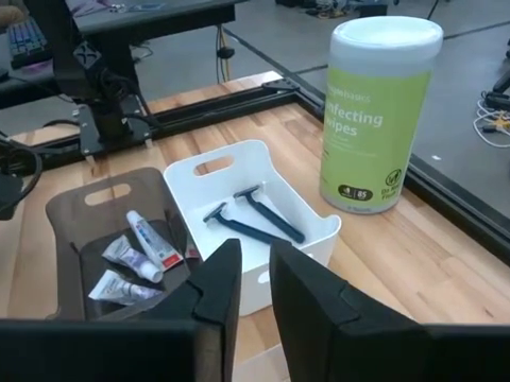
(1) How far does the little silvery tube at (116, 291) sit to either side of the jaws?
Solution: Left by 12.9cm.
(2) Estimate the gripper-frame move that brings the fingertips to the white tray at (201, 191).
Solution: Left by 4.7cm, down by 10.6cm, forward by 34.0cm.
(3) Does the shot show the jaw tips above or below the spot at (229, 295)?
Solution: Above.
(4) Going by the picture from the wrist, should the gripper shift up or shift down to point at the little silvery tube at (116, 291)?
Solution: Down.
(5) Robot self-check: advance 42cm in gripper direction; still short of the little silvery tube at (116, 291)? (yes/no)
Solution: No.
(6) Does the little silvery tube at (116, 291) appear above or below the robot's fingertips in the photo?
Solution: Below.
